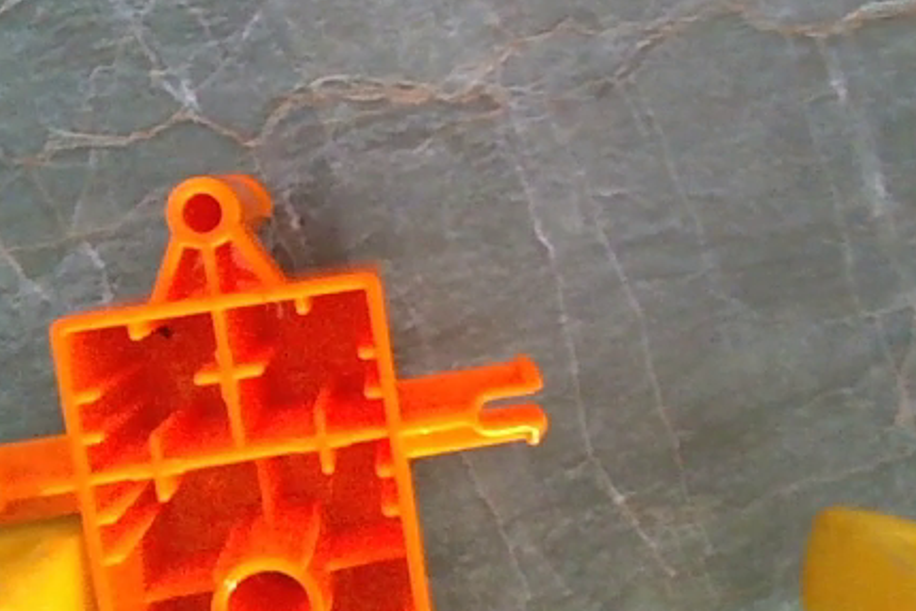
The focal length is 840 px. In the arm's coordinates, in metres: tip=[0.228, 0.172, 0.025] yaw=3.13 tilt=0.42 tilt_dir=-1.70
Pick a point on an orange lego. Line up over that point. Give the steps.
Orange lego: pixel (248, 433)
Spot straight below the gripper: (464, 507)
Error right in the picture ≈ -0.022 m
Error up in the picture ≈ 0.017 m
Picture right, in the arm's axes = (cos(yaw), sin(yaw)) = (cos(3.13), sin(3.13)) = (-1.000, 0.012)
Picture up, in the arm's axes = (-sin(yaw), cos(yaw)) = (-0.012, -1.000)
Move = error right × picture right + error up × picture up = -0.022 × (-1.000, 0.012) + 0.017 × (-0.012, -1.000) = (0.022, -0.017) m
Goal = tip + move = (0.228, 0.172) + (0.022, -0.017) = (0.250, 0.155) m
Length of the move = √(0.022² + (-0.017)²) = 0.028 m
Lined up before moving (within 0.02 m)? 0.028 ≥ 0.02, so no
